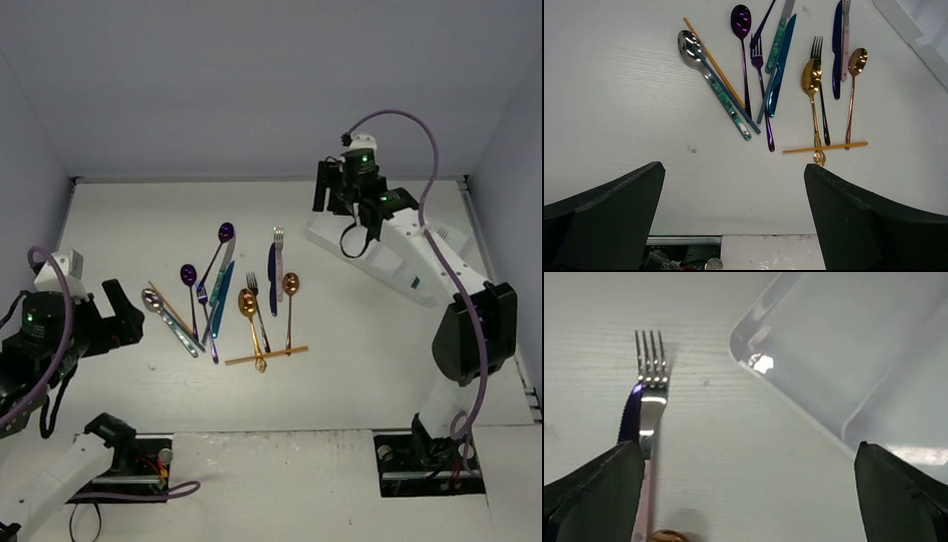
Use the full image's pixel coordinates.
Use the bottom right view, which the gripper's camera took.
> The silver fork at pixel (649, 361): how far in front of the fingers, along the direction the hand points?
Approximately 180 millimeters
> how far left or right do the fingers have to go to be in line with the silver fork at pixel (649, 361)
78 millimeters left
